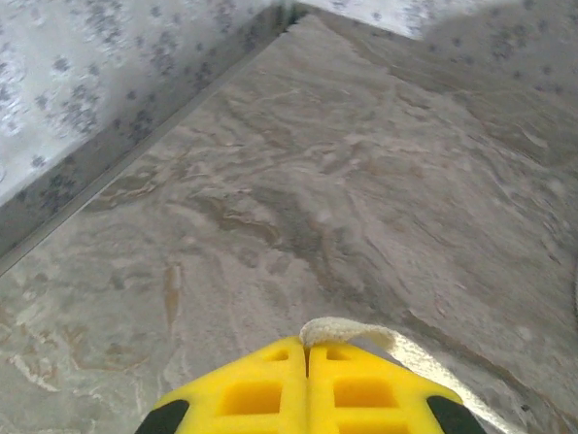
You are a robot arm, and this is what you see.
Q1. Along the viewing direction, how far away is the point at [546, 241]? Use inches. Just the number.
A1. 12.9

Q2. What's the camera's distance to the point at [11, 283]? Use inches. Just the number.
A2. 11.1

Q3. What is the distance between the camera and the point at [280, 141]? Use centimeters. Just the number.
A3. 38.7

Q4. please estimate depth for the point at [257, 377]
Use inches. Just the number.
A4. 2.8

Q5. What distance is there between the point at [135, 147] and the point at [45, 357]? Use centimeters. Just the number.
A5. 24.9

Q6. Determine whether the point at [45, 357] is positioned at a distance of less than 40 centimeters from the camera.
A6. yes

